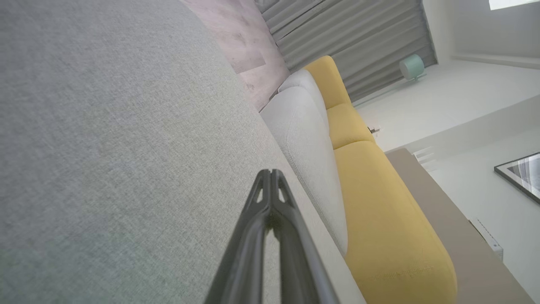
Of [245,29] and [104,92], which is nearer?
[104,92]

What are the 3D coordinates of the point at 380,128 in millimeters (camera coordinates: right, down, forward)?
(1217, -349, 2247)

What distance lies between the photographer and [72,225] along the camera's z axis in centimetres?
10.1

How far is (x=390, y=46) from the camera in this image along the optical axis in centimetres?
302.8

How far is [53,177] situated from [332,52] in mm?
3698

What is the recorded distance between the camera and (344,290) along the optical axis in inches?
16.27

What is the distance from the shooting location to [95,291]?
10.0 centimetres

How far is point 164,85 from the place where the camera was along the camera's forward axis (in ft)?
0.635

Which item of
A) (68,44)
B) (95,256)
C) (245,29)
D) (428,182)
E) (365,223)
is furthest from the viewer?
(245,29)

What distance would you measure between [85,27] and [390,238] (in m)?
1.001

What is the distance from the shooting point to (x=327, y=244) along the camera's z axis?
17.93 inches

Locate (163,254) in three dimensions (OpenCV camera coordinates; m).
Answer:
(-0.070, 0.062, 0.134)

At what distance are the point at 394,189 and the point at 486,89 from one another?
5.898ft

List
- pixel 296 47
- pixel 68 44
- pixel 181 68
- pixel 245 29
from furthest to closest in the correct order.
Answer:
pixel 296 47 > pixel 245 29 > pixel 181 68 > pixel 68 44

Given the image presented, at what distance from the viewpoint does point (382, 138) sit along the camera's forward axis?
2.058m

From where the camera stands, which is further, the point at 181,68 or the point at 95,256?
the point at 181,68

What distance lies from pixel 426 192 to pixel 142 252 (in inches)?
62.58

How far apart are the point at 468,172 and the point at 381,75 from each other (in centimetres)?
225.2

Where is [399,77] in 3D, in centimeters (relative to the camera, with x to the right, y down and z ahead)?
(205.9, -132.8, 321.0)

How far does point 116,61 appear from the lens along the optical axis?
0.521 ft

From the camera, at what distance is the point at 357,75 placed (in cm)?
329.8

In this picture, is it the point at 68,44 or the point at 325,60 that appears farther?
the point at 325,60

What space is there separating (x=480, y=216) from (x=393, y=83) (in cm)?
267.9
